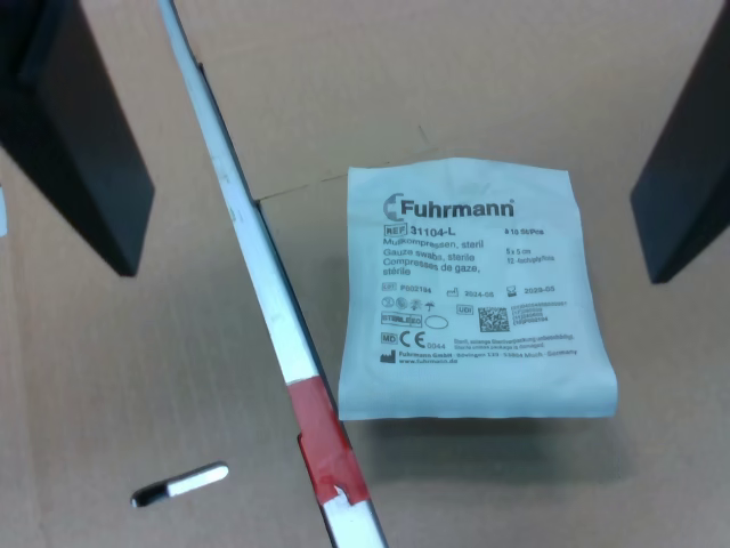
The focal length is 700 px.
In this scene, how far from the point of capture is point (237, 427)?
0.22 meters

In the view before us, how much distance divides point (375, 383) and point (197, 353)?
7.0 centimetres

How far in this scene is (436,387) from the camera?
0.19 metres

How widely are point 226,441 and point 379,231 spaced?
0.258ft

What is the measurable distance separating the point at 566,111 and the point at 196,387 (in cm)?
18.0

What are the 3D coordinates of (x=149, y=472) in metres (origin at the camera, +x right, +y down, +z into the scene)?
(-0.064, 0.059, 0.209)

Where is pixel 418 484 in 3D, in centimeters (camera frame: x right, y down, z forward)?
(1.4, 6.2, 20.6)

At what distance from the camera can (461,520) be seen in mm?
200

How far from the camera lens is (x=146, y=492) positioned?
0.675 ft

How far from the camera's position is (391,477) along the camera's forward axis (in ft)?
0.68

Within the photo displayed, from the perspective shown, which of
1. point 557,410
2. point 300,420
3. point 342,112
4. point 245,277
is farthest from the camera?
point 342,112

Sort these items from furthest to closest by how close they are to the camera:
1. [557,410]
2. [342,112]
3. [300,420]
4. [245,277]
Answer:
[342,112]
[245,277]
[300,420]
[557,410]

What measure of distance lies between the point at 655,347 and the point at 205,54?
0.22 m

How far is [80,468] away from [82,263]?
0.07 metres

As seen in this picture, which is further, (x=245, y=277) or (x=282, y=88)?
(x=282, y=88)

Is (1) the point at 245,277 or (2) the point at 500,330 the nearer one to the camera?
(2) the point at 500,330

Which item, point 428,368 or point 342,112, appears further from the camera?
point 342,112

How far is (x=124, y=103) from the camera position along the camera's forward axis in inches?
11.49

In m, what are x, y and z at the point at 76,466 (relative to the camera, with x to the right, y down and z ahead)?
(-0.086, 0.057, 0.210)

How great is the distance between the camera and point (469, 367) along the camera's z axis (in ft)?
0.62

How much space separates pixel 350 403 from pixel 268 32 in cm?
19.5

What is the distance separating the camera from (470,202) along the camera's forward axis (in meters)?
0.22

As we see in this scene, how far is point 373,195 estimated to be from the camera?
222 millimetres
